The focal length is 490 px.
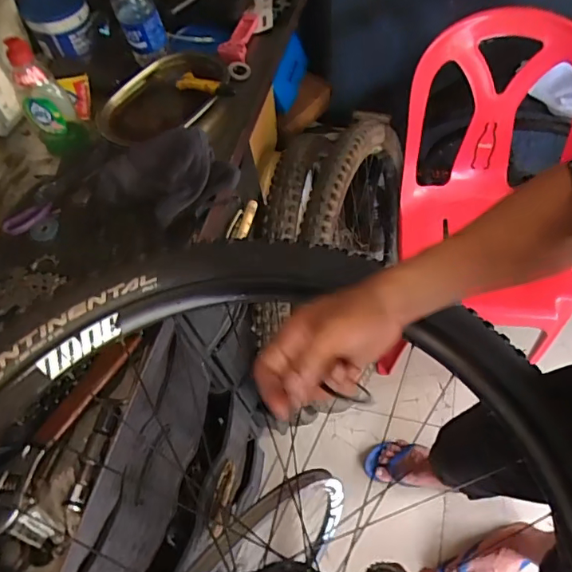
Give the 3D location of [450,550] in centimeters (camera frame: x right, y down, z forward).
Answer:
(39.2, 62.0, 114.6)

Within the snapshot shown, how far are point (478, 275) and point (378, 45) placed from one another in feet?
3.44

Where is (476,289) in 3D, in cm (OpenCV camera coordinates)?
(17.7, 0.2, 43.7)

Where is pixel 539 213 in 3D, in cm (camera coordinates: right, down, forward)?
(22.3, -6.4, 40.8)

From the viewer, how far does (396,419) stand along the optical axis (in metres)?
1.30

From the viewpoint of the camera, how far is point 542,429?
0.52m

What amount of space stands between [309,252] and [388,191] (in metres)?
0.80

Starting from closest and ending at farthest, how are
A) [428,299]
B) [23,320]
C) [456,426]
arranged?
[428,299], [23,320], [456,426]

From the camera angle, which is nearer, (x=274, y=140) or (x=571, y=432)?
(x=571, y=432)

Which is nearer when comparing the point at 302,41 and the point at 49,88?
the point at 49,88

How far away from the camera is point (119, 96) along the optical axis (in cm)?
75.5

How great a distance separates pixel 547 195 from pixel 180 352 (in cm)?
49.2

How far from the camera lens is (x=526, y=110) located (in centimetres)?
107.6

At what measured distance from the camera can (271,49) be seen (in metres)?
0.87

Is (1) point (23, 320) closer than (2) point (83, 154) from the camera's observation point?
Yes

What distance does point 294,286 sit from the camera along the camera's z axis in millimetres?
573

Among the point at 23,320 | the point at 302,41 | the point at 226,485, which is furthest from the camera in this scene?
the point at 302,41

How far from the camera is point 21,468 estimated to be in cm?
51.3

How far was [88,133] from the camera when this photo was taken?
2.437 feet

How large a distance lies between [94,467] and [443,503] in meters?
1.02

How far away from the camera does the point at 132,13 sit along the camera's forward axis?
2.473 ft

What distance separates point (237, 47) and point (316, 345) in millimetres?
636

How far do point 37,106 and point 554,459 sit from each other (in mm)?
792
